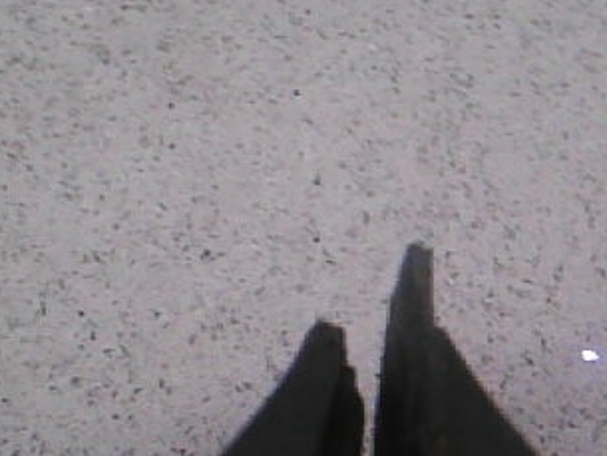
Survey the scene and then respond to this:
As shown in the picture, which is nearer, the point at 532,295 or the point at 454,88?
the point at 532,295

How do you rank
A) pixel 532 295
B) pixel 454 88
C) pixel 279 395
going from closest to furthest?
pixel 279 395, pixel 532 295, pixel 454 88

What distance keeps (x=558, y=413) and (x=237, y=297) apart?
97mm

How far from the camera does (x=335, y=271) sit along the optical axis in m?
0.292

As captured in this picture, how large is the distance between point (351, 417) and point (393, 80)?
0.217 m

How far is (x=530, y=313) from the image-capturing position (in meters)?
0.283

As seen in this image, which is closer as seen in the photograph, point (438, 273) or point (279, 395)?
point (279, 395)

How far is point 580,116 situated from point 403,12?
0.070 m

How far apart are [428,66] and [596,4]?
2.48 inches

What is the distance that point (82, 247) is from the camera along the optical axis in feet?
0.989

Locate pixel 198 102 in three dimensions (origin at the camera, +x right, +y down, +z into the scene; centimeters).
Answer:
(-3.4, -4.1, 31.9)

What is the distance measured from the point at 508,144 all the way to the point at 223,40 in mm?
101

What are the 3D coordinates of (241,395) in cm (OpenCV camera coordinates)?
(-1.7, 4.7, 27.9)

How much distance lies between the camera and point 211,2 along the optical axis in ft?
1.099

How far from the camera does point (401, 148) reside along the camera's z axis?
0.307m

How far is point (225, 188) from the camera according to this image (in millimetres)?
306

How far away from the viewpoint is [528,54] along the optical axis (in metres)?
0.318

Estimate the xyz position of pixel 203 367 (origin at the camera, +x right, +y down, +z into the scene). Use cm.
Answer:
(-2.8, 3.9, 28.3)

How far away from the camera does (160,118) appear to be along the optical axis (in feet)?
1.043

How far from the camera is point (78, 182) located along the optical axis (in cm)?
31.1

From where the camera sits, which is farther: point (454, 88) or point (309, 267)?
point (454, 88)

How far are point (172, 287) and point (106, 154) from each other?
5.1 cm

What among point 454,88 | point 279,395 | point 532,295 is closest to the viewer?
point 279,395
